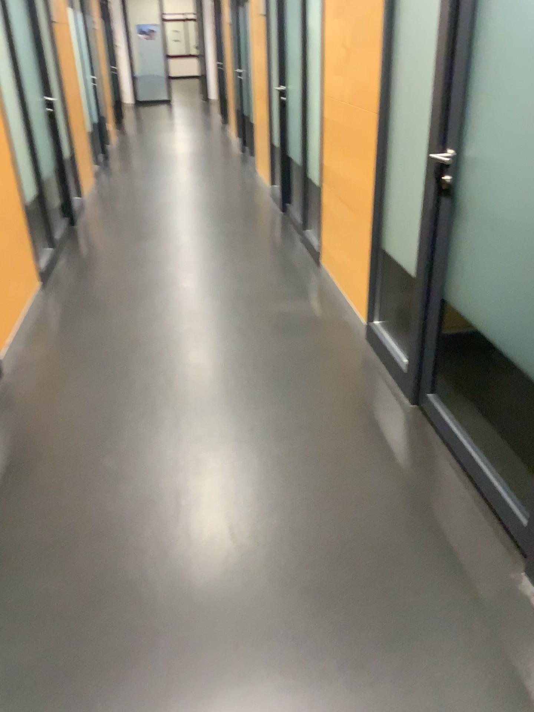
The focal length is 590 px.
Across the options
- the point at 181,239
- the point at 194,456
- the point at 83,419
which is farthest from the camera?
the point at 181,239

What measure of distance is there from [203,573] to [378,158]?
184 centimetres

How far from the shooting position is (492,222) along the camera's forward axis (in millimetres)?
1754

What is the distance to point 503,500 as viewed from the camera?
1.86m

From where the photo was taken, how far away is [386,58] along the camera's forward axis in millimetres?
2410

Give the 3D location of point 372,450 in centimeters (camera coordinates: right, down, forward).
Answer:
(41, 39, 224)

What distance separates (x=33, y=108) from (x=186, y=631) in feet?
14.1

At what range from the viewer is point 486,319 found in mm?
1816

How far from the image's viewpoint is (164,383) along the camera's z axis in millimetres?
2729

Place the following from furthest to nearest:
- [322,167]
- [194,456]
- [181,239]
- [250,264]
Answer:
[181,239]
[250,264]
[322,167]
[194,456]

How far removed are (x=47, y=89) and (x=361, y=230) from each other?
319cm

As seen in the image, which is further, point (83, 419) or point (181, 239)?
point (181, 239)

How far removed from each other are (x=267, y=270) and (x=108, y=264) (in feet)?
3.72

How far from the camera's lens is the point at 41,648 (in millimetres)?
1537

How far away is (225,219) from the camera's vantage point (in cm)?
497

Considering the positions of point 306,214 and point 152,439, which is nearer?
point 152,439

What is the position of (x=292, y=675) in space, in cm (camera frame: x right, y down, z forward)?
(6, 80, 144)

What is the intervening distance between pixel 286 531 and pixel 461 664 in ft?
2.05

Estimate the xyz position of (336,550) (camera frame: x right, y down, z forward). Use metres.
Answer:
(0.22, 0.62, 1.80)

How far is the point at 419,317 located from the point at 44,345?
76.5 inches

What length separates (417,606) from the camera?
161 centimetres

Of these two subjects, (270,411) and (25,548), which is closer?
(25,548)

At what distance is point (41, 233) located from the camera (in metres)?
4.56
